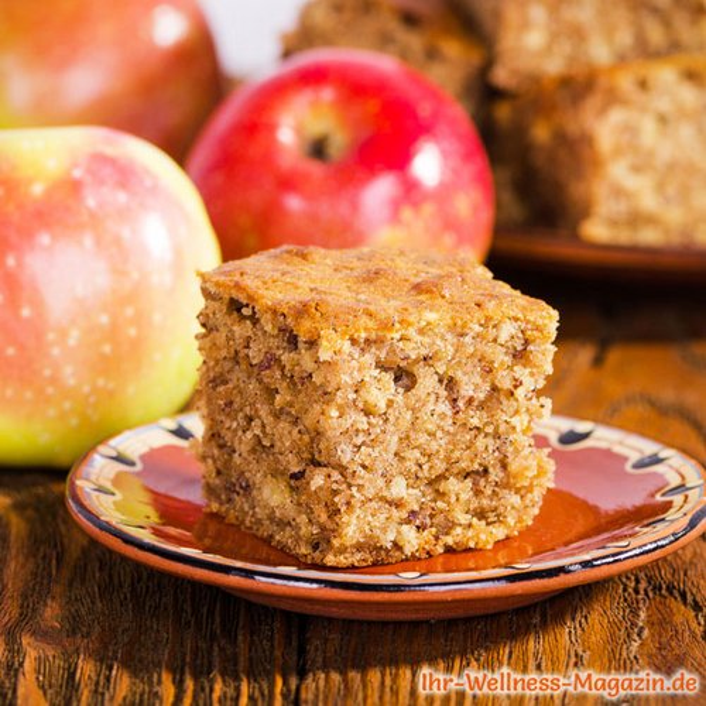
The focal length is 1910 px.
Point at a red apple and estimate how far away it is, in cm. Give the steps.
Pixel: (345, 160)
Endpoints: (189, 154), (489, 168)
Size in pixels = sqrt((489 - 189)^2 + (168 - 154)^2) = 300 px
True size ≈ 7.4 cm
Depth = focal length * true size / size in pixels = 1910 * 7.4 / 300 = 47.1 cm
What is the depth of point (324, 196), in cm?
46.2
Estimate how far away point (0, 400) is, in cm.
38.5
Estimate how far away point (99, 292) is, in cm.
38.9
